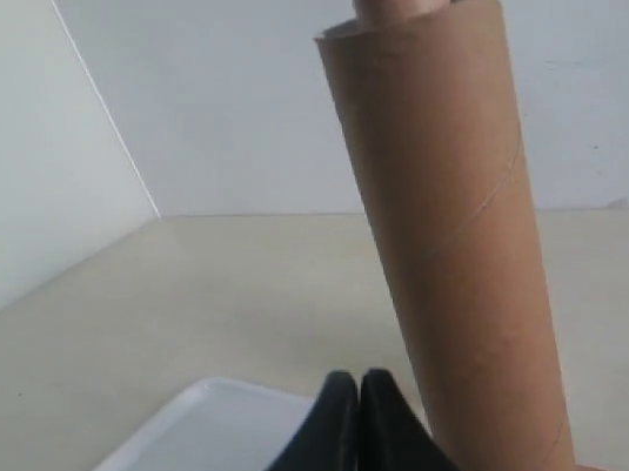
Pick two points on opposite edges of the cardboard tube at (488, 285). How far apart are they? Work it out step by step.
True size ≈ 4.7 cm
Endpoints: (394, 301), (545, 276)
Apparent size = √((545 - 394)² + (301 - 276)²) = 153 px
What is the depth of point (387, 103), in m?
0.145
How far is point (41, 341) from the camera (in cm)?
75.8
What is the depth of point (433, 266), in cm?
16.4
